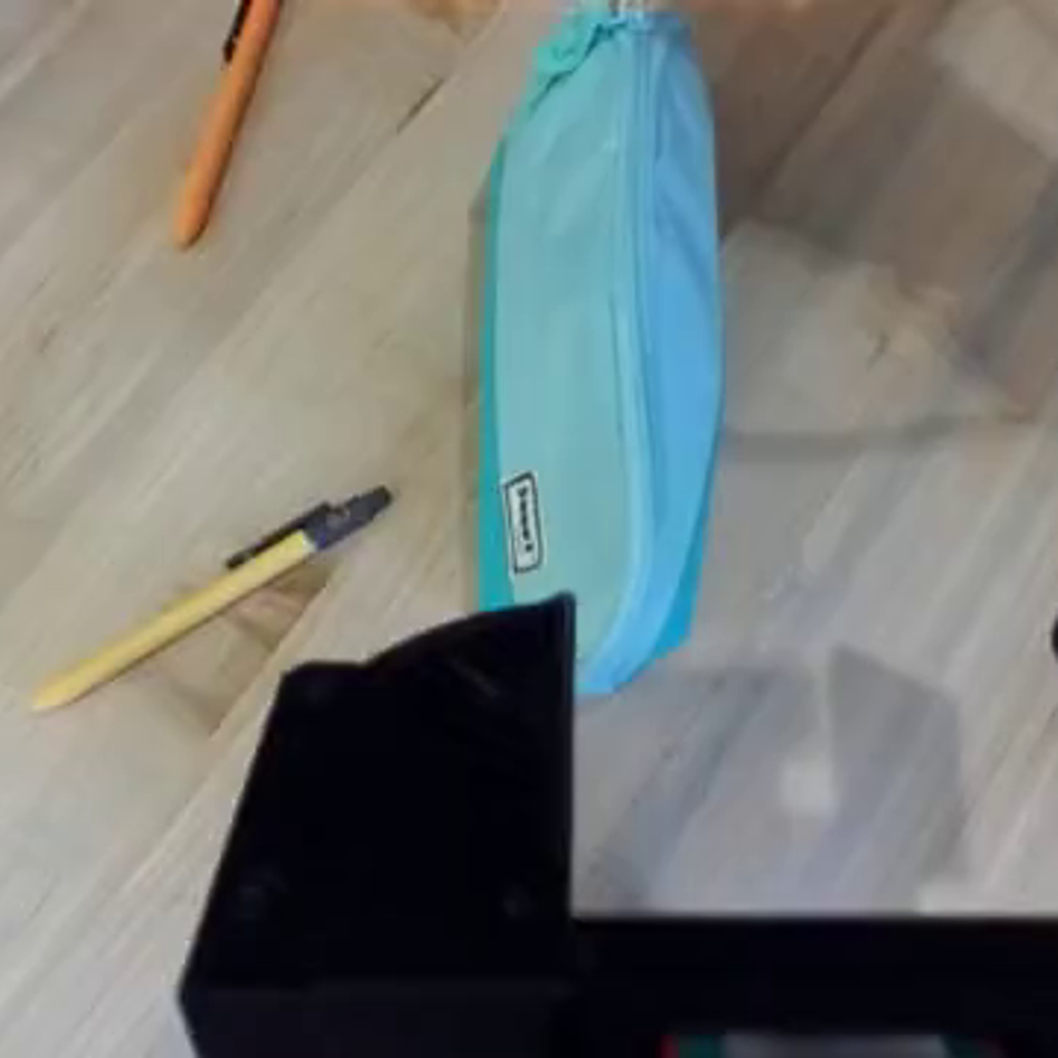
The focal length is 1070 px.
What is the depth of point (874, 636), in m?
0.399
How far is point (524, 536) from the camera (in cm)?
36.2
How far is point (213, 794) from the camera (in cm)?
38.0
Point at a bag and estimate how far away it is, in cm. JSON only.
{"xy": [601, 283], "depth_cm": 33.4}
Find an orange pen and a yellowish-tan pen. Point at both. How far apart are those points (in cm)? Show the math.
Orange pen: pixel (248, 45), depth ≈ 43.3 cm
Yellowish-tan pen: pixel (274, 556), depth ≈ 39.0 cm
Difference in the image plane ≈ 20.8 cm
Depth difference = 43.3 − 39.0 = 4.3 cm
Total distance = √(difference in the image plane² + depth difference²) = √(20.8² + 4.3²) = 21.2 cm
